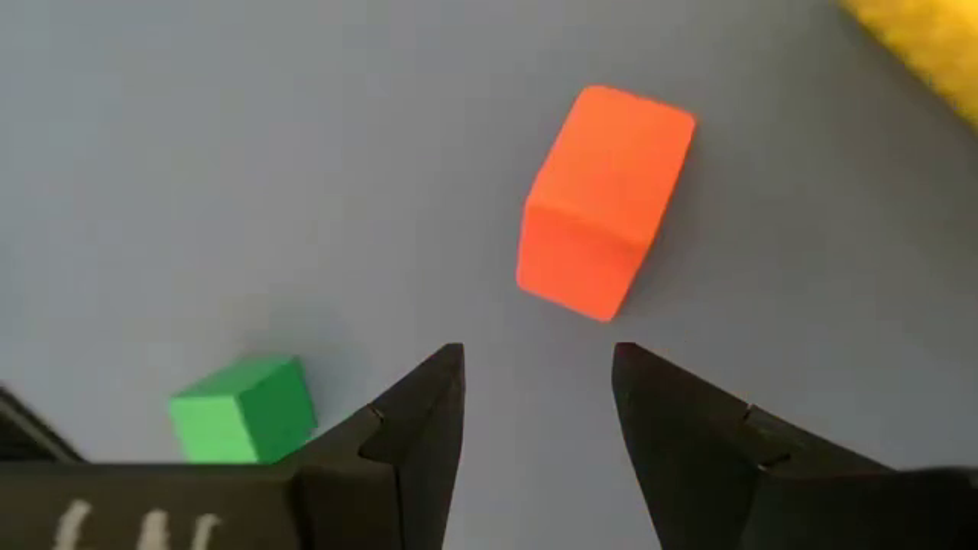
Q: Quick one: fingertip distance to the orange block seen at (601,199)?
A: About 4.1 centimeters
